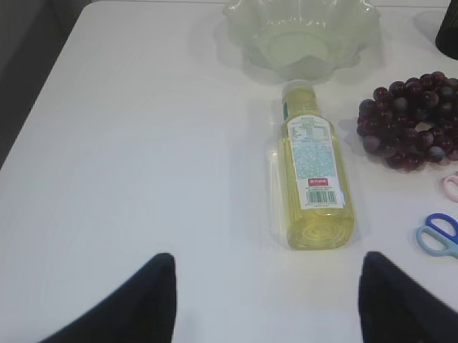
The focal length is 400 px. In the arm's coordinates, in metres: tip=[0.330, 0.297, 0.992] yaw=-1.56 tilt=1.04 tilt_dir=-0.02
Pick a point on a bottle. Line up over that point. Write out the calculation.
Bottle: pixel (313, 168)
Going straight down, the gripper lands: below the image
Error right in the image ≈ 0.056 m
Error up in the image ≈ 0.185 m
Image right, in the arm's axes = (cos(yaw), sin(yaw)) = (cos(-1.56), sin(-1.56)) = (0.011, -1.000)
Image up, in the arm's axes = (-sin(yaw), cos(yaw)) = (1.000, 0.011)
Move = error right · image right + error up · image up = 0.056 · (0.011, -1.000) + 0.185 · (1.000, 0.011) = (0.186, -0.054) m
New position = tip + move = (0.330, 0.297) + (0.186, -0.054) = (0.516, 0.243) m
Distance to move = √(0.186² + (-0.054)²) = 0.194 m
Already lined up (within 0.02 m)? 0.194 ≥ 0.02, so no
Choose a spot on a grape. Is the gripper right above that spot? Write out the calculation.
Grape: pixel (421, 121)
Going straight down, the gripper lands: below the image
Error right in the image ≈ 0.195 m
Error up in the image ≈ 0.288 m
Image right, in the arm's axes = (cos(yaw), sin(yaw)) = (cos(-1.56), sin(-1.56)) = (0.011, -1.000)
Image up, in the arm's axes = (-sin(yaw), cos(yaw)) = (1.000, 0.011)
Move = error right · image right + error up · image up = 0.195 · (0.011, -1.000) + 0.288 · (1.000, 0.011) = (0.290, -0.192) m
New position = tip + move = (0.330, 0.297) + (0.290, -0.192) = (0.620, 0.105) m
Distance to move = √(0.290² + (-0.192)²) = 0.348 m
Lined up (within 0.02 m)? 0.348 ≥ 0.02, so no
